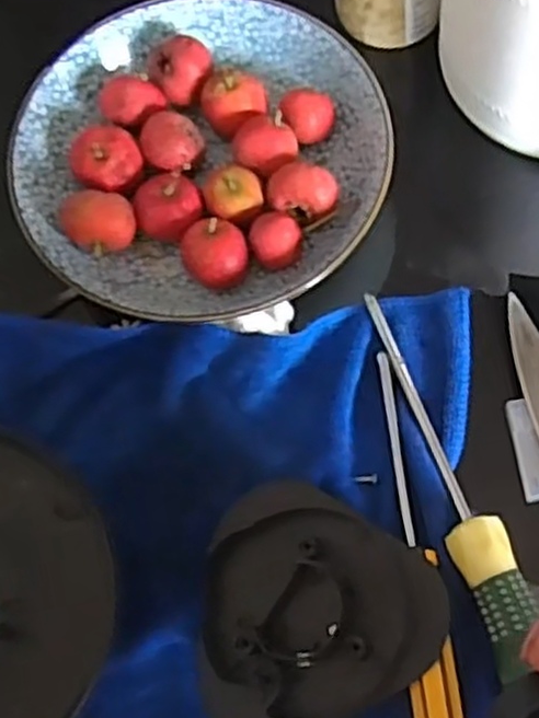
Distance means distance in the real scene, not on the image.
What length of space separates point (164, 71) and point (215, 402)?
167mm

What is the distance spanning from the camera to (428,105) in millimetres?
512

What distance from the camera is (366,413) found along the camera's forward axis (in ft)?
1.269

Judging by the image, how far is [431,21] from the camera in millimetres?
448

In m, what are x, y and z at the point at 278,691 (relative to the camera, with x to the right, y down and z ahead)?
(0.004, 0.140, 0.340)

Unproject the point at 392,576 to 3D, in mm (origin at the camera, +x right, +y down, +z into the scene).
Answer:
(53, 94, 348)

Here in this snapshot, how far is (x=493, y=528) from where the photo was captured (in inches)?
13.43

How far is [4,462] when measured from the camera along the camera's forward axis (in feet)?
1.294

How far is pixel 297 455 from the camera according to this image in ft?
1.261

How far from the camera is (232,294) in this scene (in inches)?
16.21

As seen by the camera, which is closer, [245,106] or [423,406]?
[423,406]

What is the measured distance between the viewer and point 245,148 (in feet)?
1.364

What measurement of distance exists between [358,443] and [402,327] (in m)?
0.062

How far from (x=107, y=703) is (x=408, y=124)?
14.36 inches

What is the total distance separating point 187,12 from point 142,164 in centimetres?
8.7

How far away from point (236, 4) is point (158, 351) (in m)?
0.182

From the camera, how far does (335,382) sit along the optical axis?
0.395 meters

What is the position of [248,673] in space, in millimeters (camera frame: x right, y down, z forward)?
(-9, 133, 345)

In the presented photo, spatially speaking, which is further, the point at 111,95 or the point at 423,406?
the point at 111,95

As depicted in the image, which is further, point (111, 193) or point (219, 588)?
point (111, 193)

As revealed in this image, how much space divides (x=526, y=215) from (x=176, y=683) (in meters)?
0.354
